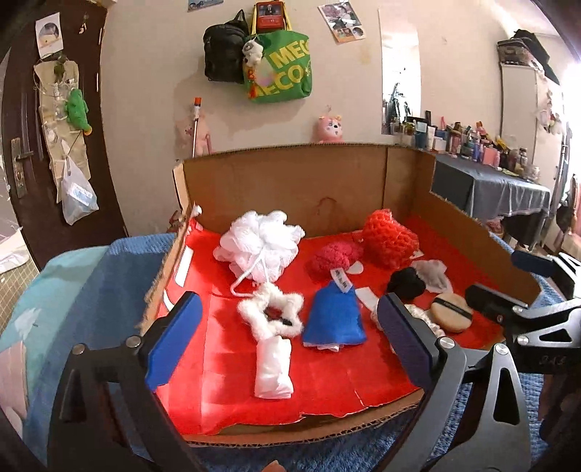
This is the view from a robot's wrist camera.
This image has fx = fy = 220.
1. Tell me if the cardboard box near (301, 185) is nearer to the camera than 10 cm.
no
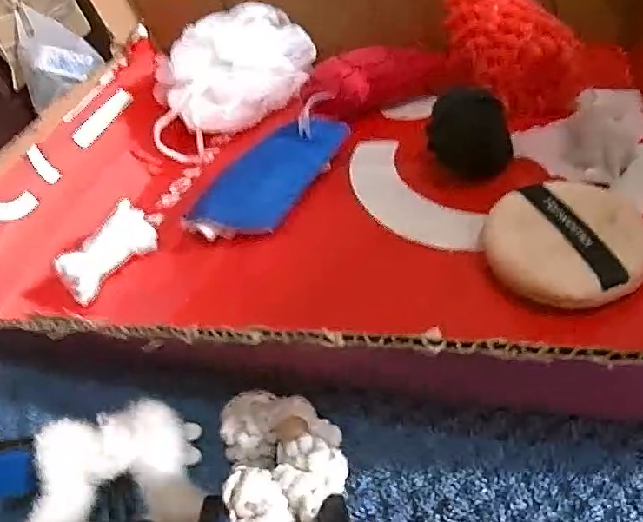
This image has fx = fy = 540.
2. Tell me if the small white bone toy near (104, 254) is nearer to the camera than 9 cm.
no
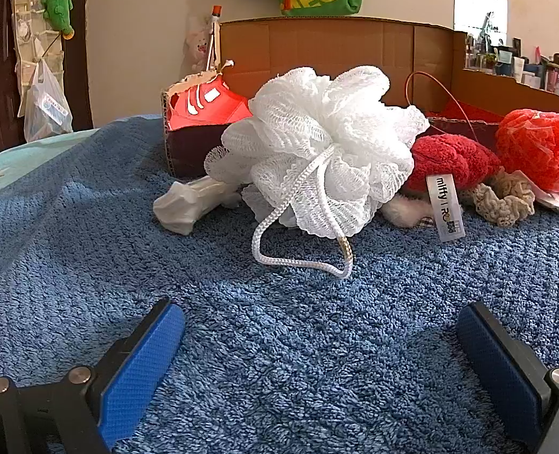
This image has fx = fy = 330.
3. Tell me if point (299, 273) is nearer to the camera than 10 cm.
no
